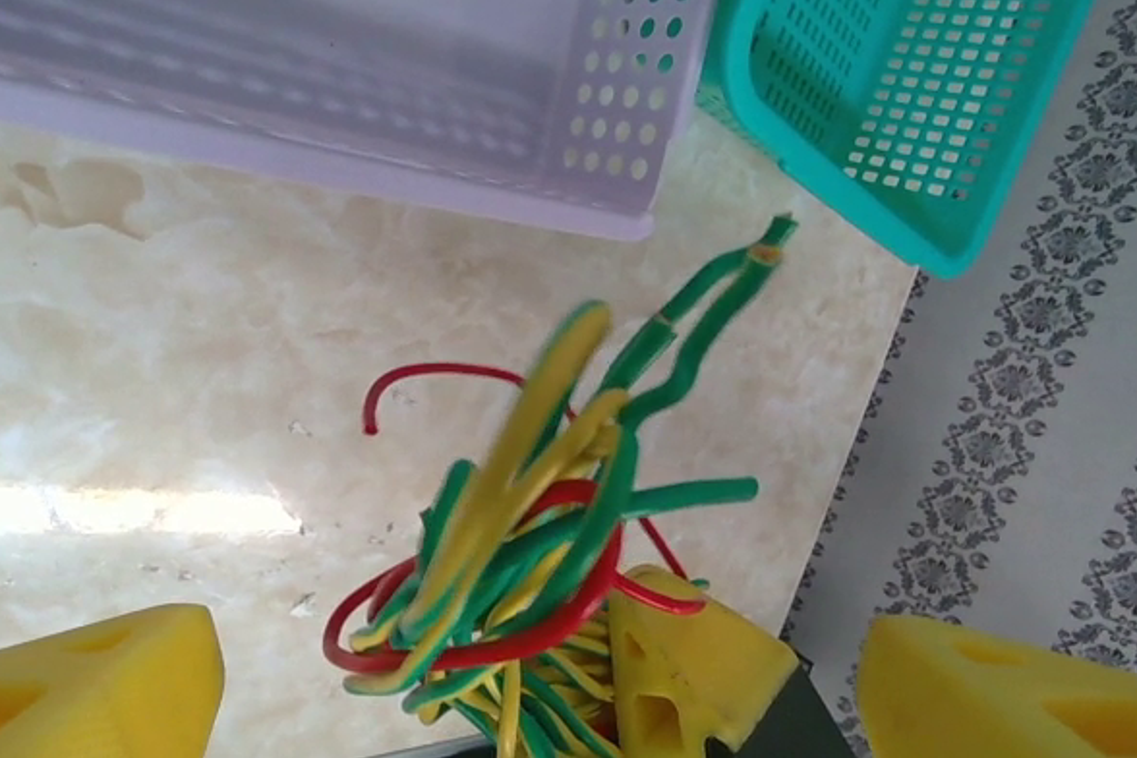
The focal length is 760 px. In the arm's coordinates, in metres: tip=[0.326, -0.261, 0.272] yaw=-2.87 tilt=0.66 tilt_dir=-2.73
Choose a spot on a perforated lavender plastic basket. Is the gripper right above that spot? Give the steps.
Perforated lavender plastic basket: at (472, 55)
Going straight down, the gripper lands at: (122, 263)
Error right in the image ≈ 0.153 m
Error up in the image ≈ 0.075 m
Image right, in the arm's axes = (cos(yaw), sin(yaw)) = (cos(-2.87), sin(-2.87)) = (-0.963, -0.268)
Image up, in the arm's axes = (-sin(yaw), cos(yaw)) = (0.268, -0.963)
Move = error right × image right + error up × image up = 0.153 × (-0.963, -0.268) + 0.075 × (0.268, -0.963) = (-0.127, -0.113) m
Target = tip + move = (0.326, -0.261) + (-0.127, -0.113) = (0.199, -0.374) m
Length of the move = √((-0.127)² + (-0.113)²) = 0.170 m
Lined up (within 0.02 m)? 0.170 ≥ 0.02, so no
